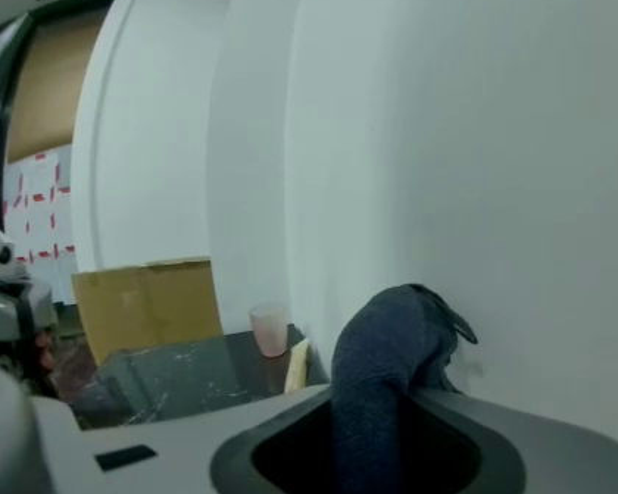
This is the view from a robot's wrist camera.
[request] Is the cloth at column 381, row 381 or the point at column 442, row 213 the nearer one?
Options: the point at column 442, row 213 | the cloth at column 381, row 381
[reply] the cloth at column 381, row 381
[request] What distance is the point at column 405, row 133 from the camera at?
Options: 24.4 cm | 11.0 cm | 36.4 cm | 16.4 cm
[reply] 16.4 cm
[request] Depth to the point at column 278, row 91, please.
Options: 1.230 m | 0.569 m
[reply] 0.569 m
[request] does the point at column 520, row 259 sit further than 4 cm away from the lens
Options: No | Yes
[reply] Yes
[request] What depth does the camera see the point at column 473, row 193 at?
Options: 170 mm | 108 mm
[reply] 108 mm
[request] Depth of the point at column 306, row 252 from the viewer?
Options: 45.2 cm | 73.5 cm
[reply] 45.2 cm
